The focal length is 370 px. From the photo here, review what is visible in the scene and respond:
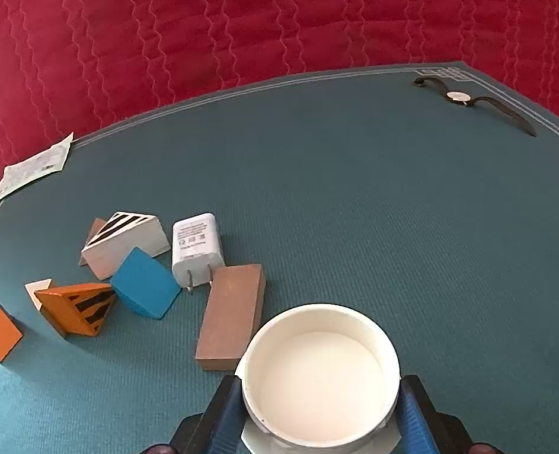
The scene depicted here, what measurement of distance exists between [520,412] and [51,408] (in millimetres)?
248

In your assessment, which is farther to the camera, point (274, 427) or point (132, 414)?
point (132, 414)

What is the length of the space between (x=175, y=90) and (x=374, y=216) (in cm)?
40.6

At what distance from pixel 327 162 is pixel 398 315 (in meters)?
0.164

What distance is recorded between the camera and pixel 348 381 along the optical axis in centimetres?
11.0

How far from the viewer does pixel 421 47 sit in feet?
1.695

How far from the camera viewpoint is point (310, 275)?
20.8 centimetres

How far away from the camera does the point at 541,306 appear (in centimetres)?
16.1

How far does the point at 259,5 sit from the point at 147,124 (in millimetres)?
230

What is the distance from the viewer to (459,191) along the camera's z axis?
0.823ft

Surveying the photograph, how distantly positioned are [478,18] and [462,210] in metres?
0.477

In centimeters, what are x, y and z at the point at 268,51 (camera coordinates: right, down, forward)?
(-2.3, -26.4, 50.4)

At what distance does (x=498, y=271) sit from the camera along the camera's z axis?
0.611ft

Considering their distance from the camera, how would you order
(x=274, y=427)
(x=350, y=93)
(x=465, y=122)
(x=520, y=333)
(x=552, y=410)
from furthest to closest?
(x=350, y=93) → (x=465, y=122) → (x=520, y=333) → (x=552, y=410) → (x=274, y=427)

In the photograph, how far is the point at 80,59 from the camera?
1.496 ft

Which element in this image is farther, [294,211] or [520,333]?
[294,211]

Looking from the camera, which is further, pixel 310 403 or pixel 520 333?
pixel 520 333

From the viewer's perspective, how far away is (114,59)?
0.470 metres

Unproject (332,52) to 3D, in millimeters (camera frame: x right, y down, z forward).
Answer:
(73, -271, 515)

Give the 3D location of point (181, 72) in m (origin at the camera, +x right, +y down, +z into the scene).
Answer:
(-0.150, -0.234, 0.501)

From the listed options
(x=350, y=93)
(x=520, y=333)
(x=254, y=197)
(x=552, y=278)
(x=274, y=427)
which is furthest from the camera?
(x=350, y=93)

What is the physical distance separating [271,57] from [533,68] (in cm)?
49.2

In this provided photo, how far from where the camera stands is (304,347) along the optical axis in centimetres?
12.1
